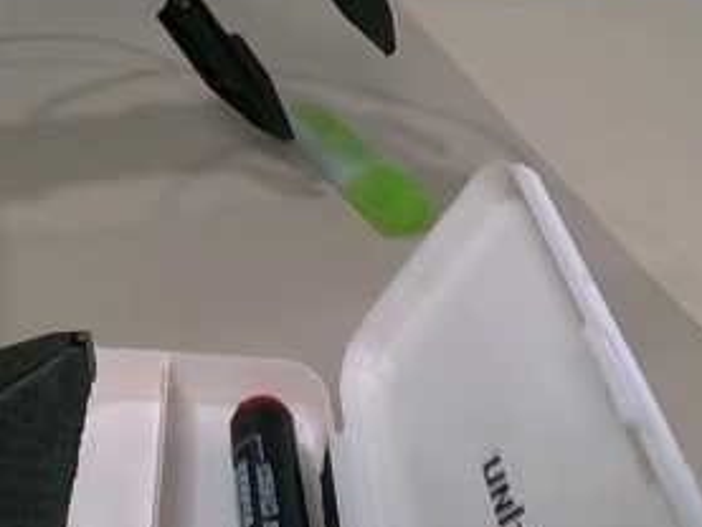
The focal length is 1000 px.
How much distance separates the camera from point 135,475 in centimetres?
28.0

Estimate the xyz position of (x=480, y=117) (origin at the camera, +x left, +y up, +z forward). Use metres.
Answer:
(-0.070, 0.079, 0.546)

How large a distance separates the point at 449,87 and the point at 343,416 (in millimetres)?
326

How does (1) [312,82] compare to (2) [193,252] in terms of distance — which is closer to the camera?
(2) [193,252]

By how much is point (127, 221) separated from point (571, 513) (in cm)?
24.9

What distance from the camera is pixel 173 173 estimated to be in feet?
1.431

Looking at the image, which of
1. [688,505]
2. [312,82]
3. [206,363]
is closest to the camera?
[688,505]

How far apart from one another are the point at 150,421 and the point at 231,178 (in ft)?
0.543

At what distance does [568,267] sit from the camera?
0.721 ft

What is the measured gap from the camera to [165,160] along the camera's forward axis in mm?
446

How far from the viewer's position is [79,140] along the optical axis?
1.476 feet

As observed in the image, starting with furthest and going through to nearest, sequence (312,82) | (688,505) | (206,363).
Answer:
(312,82), (206,363), (688,505)

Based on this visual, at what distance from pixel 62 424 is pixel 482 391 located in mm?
166

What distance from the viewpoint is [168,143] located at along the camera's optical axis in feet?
1.507

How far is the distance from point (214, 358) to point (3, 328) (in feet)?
0.240

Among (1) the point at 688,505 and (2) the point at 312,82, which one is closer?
(1) the point at 688,505

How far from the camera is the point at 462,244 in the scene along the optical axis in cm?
27.5

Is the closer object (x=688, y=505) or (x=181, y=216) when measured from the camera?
(x=688, y=505)

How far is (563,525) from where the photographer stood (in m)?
0.202

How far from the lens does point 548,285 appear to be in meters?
0.232

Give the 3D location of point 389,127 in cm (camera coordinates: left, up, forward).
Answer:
(-2.0, 6.9, 51.5)

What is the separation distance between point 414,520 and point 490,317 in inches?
2.19

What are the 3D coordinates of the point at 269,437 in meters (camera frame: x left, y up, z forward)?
(0.023, -0.050, 0.283)
